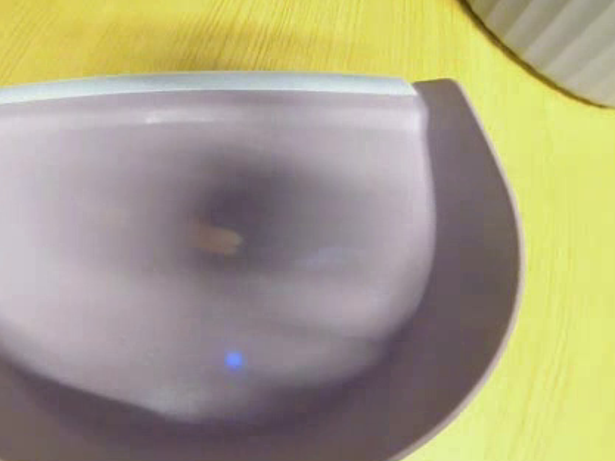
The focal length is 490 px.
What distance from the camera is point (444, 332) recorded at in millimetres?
147

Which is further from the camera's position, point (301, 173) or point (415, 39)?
point (415, 39)

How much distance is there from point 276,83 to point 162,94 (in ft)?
0.133

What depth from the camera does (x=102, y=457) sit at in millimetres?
110

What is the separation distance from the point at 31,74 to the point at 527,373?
0.302 m

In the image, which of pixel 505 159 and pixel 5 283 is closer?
pixel 5 283

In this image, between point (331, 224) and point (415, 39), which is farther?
point (415, 39)

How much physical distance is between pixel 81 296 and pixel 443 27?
26.1 cm

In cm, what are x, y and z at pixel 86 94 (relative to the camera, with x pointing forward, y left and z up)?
(14.8, 7.6, 5.6)

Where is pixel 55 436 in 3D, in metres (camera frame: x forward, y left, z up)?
(0.109, 0.070, -0.068)

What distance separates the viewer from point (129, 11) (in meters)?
0.228

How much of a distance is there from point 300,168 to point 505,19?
19.3cm

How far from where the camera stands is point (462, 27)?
0.263 metres

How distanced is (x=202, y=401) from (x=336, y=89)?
0.436ft

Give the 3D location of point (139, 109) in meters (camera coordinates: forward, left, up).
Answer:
(0.156, 0.058, 0.050)

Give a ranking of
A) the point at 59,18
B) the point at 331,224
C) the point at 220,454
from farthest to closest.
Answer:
the point at 59,18 → the point at 331,224 → the point at 220,454

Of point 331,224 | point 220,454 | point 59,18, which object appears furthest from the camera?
point 59,18

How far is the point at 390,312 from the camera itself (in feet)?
0.532

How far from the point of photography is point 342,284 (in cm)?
16.3

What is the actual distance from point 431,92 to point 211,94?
0.086 metres

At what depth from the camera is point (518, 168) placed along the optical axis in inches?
9.18

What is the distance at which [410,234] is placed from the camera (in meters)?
0.171

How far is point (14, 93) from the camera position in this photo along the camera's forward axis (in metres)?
0.144
